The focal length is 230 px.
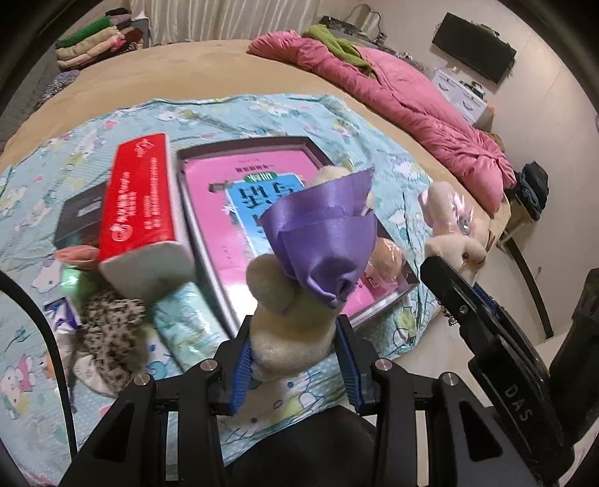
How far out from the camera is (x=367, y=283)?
27.2 cm

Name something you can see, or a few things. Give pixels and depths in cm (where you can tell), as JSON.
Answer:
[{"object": "pink tray", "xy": [209, 210], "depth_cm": 26.1}, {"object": "light-blue cartoon sheet", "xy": [243, 115], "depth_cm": 40.7}, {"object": "leopard-print cloth", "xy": [108, 322]}, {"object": "black box", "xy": [78, 214]}, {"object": "purple ribbon", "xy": [324, 250], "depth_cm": 7.0}, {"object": "round pink soft ball", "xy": [385, 258], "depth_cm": 25.1}]

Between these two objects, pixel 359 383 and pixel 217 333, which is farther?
pixel 217 333

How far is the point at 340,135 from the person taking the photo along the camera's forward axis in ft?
1.448

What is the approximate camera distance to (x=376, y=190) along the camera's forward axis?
372mm

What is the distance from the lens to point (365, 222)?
0.077 m

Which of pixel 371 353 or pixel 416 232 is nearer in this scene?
pixel 371 353

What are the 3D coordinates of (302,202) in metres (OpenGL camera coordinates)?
(0.002, 0.019, -0.072)

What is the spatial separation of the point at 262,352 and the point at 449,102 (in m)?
1.173

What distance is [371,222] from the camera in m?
0.080

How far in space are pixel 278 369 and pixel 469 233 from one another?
154 mm

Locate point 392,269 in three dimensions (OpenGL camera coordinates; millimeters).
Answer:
(110, -9, -249)

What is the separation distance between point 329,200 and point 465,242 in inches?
4.02

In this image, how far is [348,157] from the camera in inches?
14.39

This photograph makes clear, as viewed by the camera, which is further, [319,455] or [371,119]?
[371,119]

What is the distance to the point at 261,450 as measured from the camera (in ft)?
0.541

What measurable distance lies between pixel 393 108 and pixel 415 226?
1.674ft

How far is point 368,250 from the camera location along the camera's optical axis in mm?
79
